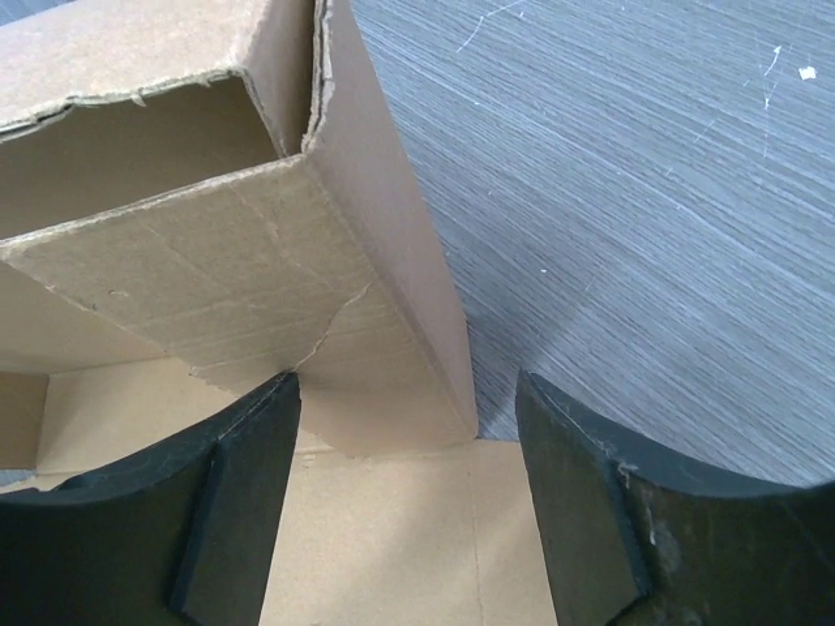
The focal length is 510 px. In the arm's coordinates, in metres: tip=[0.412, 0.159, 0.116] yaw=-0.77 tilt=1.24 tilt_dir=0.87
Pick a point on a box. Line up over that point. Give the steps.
Box: at (215, 214)
Going straight down, the gripper lands at: (409, 387)
Offset right in the image ≈ -0.017 m
Offset up in the image ≈ 0.012 m
Image right, in the arm's axes = (cos(yaw), sin(yaw)) = (cos(-0.77), sin(-0.77)) = (0.718, -0.696)
Image up, in the arm's axes = (-sin(yaw), cos(yaw)) = (0.696, 0.718)
Move = offset right × image right + offset up × image up = -0.017 × (0.718, -0.696) + 0.012 × (0.696, 0.718) = (-0.004, 0.020) m
New position = tip + move = (0.412, 0.159) + (-0.004, 0.020) = (0.408, 0.179) m
Length of the move = √((-0.004)² + 0.020²) = 0.02040 m
Lined up before the move (within 0.02 m)? 0.02040 ≥ 0.02, so no
